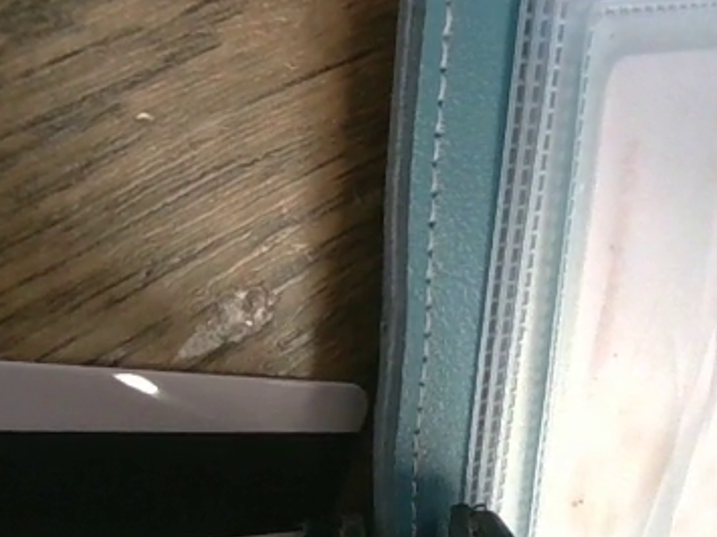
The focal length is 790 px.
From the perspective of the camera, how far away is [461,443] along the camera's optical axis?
88mm

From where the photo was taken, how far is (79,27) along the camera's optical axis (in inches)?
2.43

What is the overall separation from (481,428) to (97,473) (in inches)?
1.59

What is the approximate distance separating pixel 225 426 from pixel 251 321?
0.037ft

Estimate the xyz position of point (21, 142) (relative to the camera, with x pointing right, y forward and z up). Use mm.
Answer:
(-26, 62, 10)

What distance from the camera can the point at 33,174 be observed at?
0.208 ft

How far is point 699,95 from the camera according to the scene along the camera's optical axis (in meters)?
0.09

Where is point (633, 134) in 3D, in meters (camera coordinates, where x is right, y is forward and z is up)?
(0.030, 0.084, 0.014)

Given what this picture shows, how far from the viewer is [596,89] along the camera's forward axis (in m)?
0.08

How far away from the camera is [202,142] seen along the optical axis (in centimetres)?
7.1

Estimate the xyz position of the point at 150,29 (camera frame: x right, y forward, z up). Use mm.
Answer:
(-17, 65, 19)

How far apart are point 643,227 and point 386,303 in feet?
0.11

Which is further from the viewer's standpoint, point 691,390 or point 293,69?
point 691,390

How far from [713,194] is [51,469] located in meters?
0.08

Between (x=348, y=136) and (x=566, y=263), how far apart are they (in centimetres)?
2.7

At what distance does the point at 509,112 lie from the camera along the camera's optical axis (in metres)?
0.08

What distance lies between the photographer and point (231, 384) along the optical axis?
0.08 meters

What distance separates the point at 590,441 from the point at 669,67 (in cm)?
4.6

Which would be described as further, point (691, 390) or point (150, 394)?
point (691, 390)

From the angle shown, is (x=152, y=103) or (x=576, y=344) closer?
(x=152, y=103)

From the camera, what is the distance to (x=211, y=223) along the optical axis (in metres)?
0.07
